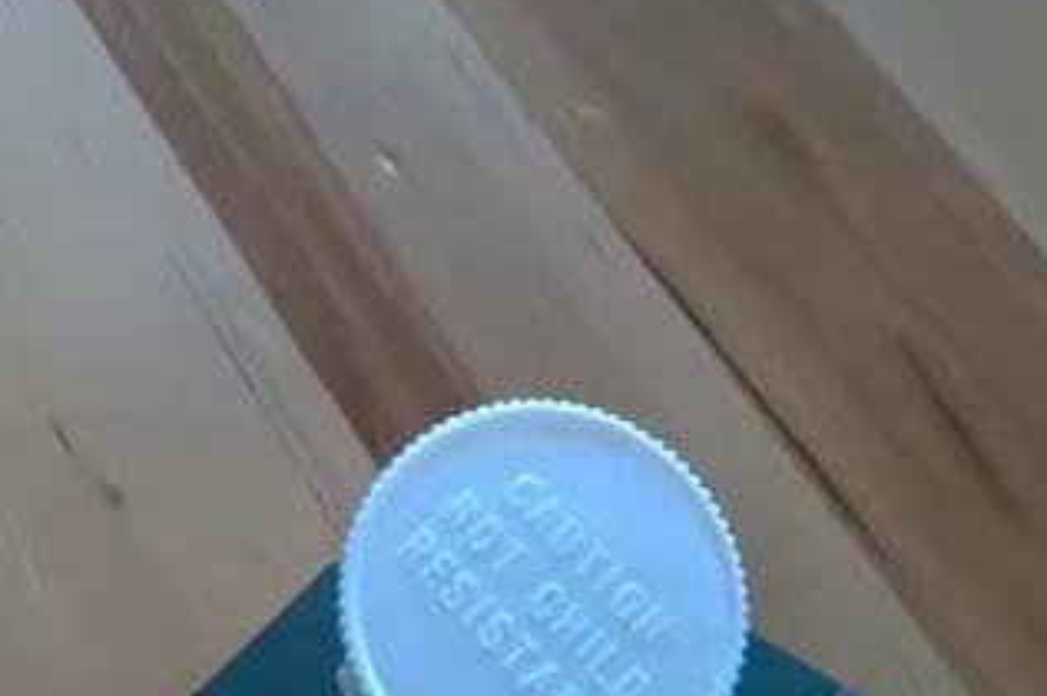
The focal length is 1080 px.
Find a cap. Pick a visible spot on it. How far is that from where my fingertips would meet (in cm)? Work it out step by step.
Where the fingertips would meet: at (496, 602), depth ≈ 10.9 cm
Cap: at (545, 581), depth ≈ 6.8 cm
Forward = object depth - fingertip depth = 6.8 - 10.9 = -4.1 cm
Right of the fingertips ≈ -0.1 cm
Down from the fingertips ≈ -0.8 cm
Straight-line distance = √(forward² + right² + down²) = √((-4.1)² + (-0.1)² + (-0.8)²) = 4.2 cm
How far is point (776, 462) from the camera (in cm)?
13.5
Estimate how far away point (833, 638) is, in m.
0.129
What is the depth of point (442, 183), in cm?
14.7
